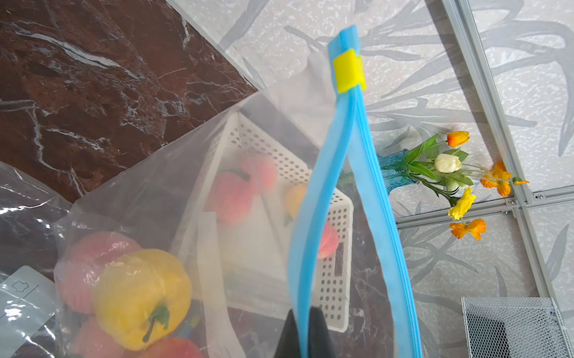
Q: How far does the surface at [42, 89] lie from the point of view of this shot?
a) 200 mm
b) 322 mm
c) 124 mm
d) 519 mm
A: b) 322 mm
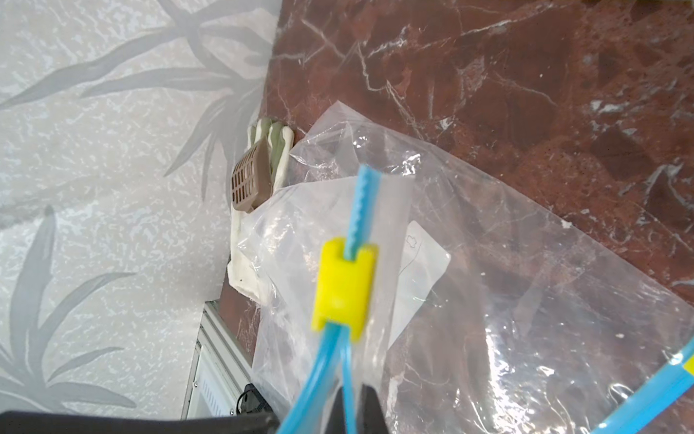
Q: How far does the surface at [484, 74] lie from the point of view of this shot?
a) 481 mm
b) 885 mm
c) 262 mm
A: c) 262 mm
